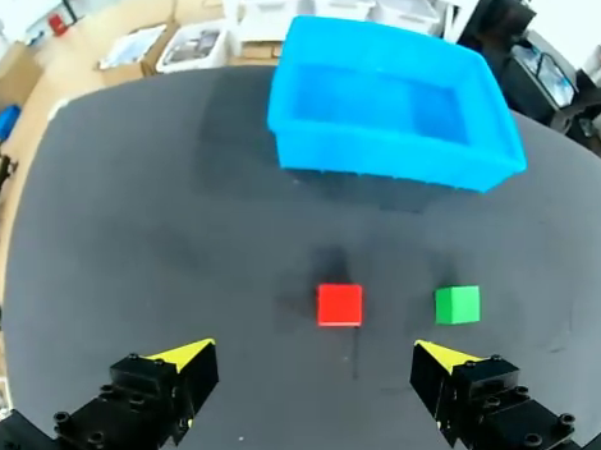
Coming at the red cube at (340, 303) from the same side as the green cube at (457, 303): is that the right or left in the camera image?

Right.

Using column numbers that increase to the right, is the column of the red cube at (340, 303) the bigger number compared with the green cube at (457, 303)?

No.

